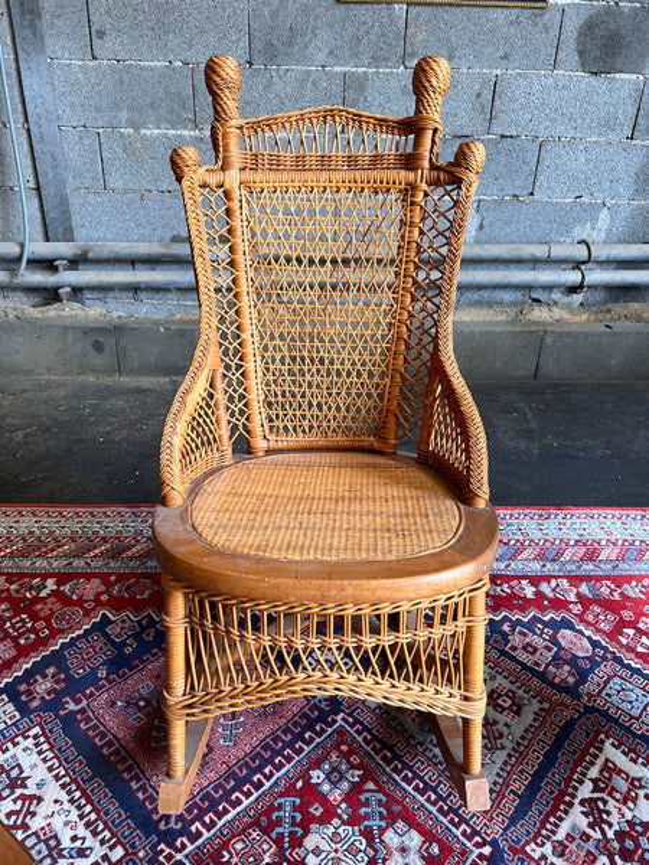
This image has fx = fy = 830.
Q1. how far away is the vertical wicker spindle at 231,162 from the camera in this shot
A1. Approximately 1.36 metres

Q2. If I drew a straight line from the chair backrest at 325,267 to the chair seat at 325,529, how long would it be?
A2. Approximately 0.58 metres

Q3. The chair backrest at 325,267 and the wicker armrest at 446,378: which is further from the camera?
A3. The chair backrest

